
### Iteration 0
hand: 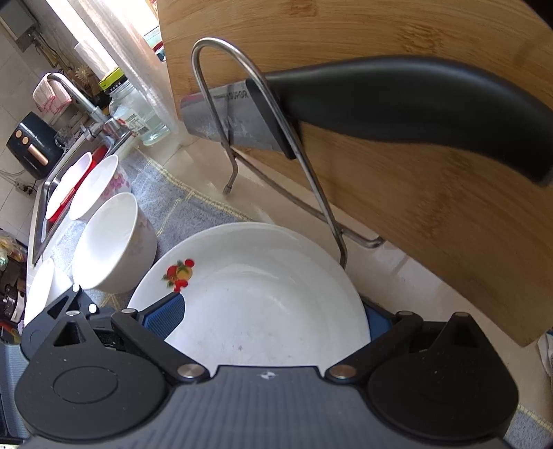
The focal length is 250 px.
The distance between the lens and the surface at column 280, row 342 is 6.0 inches.

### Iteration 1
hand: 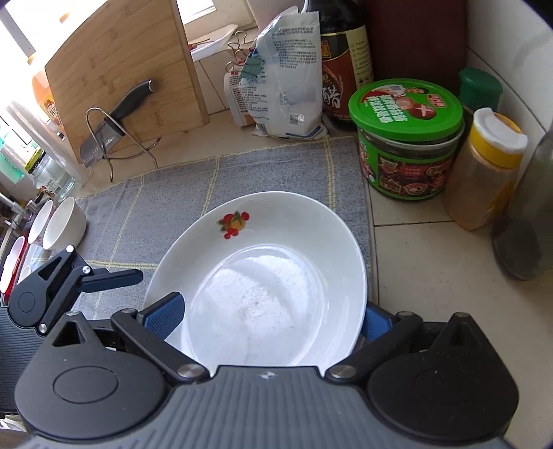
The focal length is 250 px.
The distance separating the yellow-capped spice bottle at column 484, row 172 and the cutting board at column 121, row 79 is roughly 17.1 inches.
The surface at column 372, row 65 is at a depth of 8.3 inches.
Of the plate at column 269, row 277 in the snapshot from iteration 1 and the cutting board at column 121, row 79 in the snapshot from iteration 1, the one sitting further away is the cutting board.
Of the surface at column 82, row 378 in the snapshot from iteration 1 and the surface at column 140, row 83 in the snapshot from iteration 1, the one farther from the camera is the surface at column 140, row 83 in the snapshot from iteration 1.
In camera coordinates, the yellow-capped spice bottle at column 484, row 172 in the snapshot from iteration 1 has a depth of 5.2 inches.
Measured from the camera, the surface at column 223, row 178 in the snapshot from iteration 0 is 10.3 inches away.
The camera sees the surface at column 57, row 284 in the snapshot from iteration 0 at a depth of 9.2 inches.
